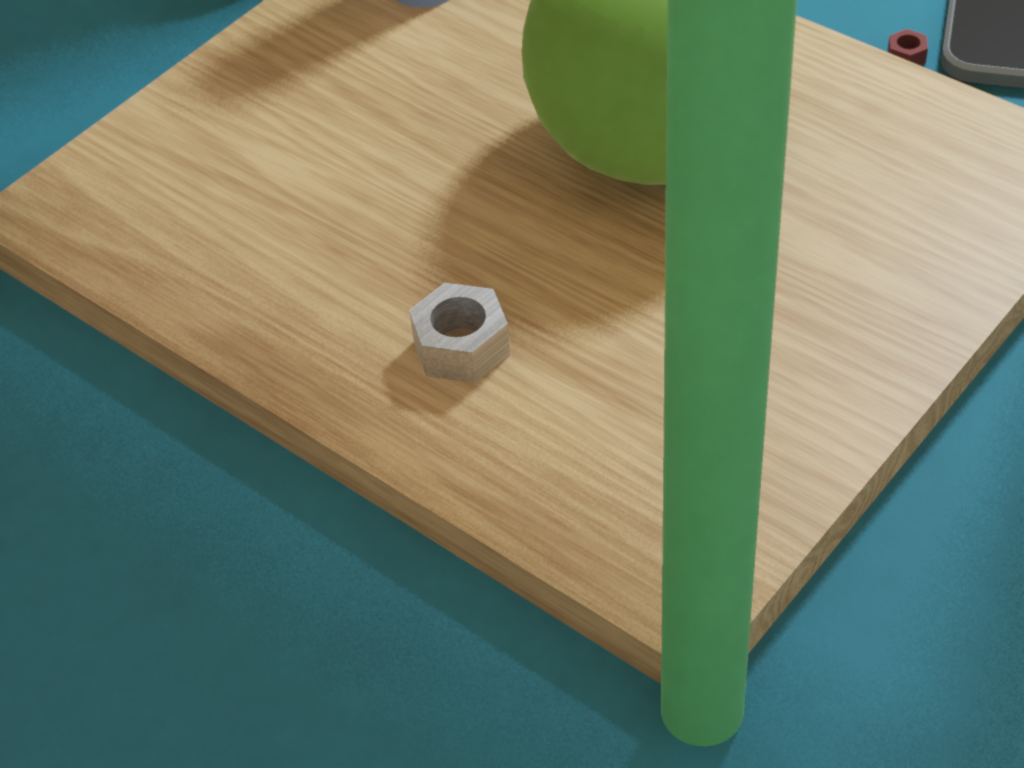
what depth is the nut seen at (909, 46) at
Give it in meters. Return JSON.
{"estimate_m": 0.632}
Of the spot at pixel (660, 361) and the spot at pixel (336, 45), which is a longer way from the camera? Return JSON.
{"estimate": "spot at pixel (336, 45)"}
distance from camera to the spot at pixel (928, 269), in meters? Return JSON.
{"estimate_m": 0.541}
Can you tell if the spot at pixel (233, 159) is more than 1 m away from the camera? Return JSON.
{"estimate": false}
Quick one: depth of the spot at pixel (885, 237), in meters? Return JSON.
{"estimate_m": 0.551}
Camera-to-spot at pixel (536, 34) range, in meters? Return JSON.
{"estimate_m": 0.538}
